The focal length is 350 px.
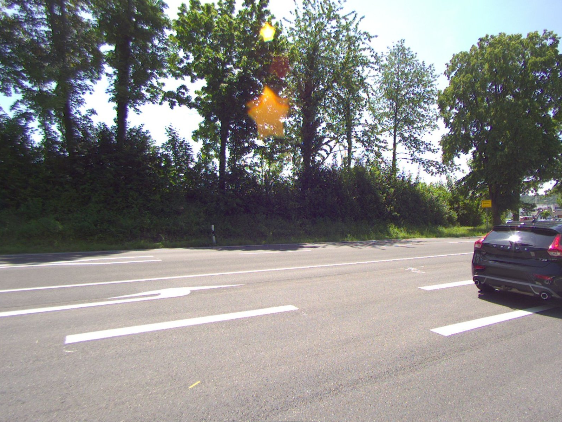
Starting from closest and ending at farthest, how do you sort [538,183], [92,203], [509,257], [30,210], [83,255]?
1. [509,257]
2. [83,255]
3. [30,210]
4. [92,203]
5. [538,183]

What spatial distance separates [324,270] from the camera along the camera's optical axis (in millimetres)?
8391

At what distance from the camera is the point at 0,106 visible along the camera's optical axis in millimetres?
16978

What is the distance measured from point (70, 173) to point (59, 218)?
2.32 metres

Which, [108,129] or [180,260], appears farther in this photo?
[108,129]

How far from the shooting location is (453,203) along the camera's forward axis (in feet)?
123

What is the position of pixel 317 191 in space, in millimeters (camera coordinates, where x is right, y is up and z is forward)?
(2571, 1328, 24281)

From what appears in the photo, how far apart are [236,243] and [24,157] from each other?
1056 centimetres

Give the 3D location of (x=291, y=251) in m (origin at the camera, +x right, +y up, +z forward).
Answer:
(0.36, -1.34, 12.00)

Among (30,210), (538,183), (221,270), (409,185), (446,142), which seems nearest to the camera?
(221,270)

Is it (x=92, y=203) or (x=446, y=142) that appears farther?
(x=446, y=142)

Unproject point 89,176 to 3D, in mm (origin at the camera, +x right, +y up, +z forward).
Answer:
(-9619, 1684, 17790)

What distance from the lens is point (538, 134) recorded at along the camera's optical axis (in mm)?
30104

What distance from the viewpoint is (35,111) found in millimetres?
17405

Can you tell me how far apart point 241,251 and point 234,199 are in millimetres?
8646

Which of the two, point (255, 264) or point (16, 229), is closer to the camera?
point (255, 264)

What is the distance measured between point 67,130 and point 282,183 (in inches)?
523

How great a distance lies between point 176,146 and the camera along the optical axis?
20.9 meters

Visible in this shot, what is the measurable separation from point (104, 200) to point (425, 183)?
27.9 meters

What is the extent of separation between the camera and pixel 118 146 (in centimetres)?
1904

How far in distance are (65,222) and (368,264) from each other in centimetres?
1372

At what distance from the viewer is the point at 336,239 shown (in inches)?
743

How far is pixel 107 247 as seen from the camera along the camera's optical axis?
1382 centimetres
